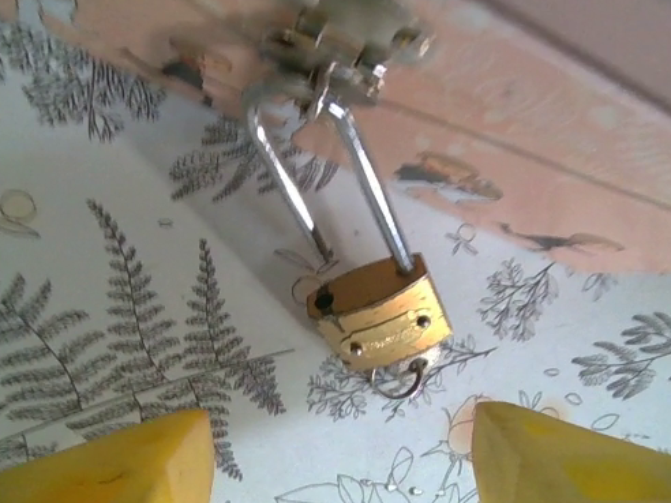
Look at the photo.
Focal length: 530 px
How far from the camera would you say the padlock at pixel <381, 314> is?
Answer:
approx. 12.1 cm
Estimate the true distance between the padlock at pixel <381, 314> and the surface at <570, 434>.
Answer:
approx. 5.1 cm
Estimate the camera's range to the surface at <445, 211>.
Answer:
approx. 15.5 cm
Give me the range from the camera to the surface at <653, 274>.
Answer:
approx. 18.3 cm
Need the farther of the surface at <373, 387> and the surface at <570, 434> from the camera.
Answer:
the surface at <373, 387>
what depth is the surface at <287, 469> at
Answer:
approx. 14.0 cm
